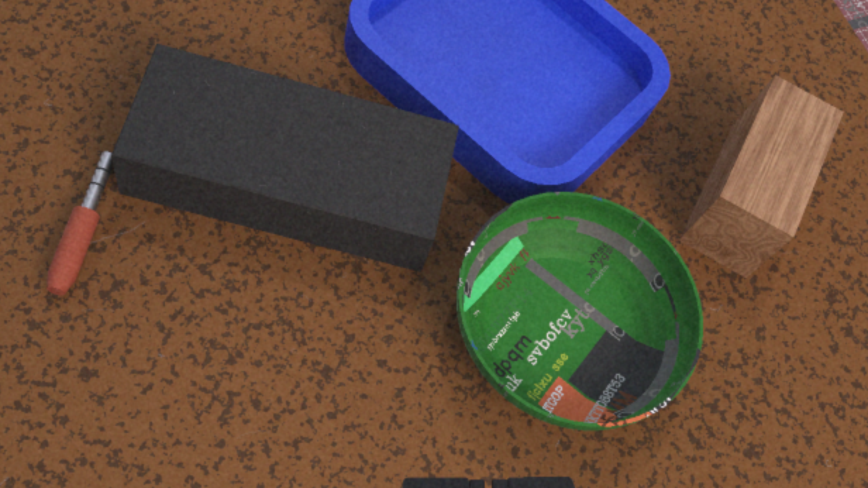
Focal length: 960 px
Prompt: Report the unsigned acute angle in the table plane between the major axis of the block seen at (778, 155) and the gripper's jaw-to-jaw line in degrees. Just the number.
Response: 61

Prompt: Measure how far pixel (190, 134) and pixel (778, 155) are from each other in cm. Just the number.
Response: 26

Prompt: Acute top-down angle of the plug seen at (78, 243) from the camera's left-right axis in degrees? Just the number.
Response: 80

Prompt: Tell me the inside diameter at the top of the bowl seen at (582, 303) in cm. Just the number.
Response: 10

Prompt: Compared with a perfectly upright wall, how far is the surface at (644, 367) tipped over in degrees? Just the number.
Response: 55

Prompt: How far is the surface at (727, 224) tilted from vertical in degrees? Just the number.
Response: 0

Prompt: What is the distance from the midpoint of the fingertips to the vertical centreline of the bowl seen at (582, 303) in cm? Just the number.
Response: 16

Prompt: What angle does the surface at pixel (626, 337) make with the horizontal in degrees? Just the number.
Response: 0

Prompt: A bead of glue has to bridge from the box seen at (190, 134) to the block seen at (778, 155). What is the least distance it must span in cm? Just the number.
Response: 12

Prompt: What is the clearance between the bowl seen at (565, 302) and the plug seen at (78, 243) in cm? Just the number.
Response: 15

